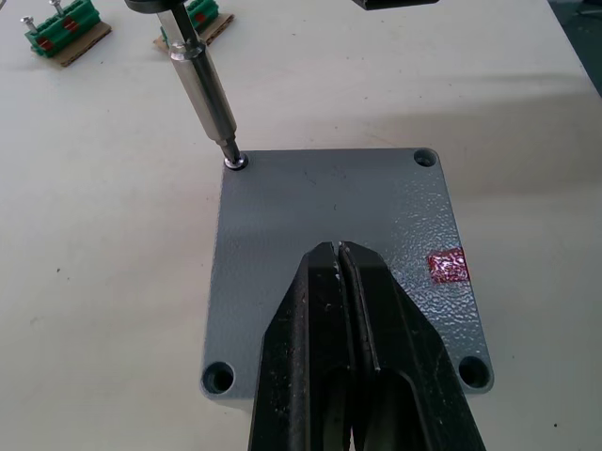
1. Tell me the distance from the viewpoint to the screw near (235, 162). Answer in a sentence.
In camera coordinates, the screw near (235, 162) has a depth of 4.6 in.
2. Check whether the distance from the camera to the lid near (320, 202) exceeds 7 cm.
yes
